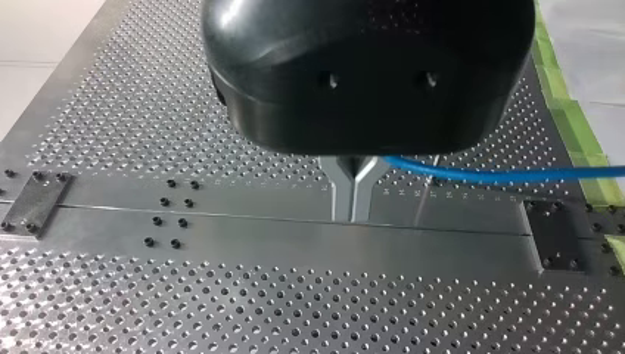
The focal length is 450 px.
quick q: the spot at pixel (109, 106) farther from cam than the spot at pixel (311, 247)?
Yes.
How far off is the spot at pixel (563, 322) from whoever took this picture? Measure in m.
0.467
Which one is less deep in the scene, the spot at pixel (183, 21) or the spot at pixel (184, 81)?
spot at pixel (184, 81)
Work out how far the spot at pixel (403, 288) is from the camera's viewpoint. Measure in m.
0.488
distance camera the spot at pixel (327, 301)
Measure in m.
0.477
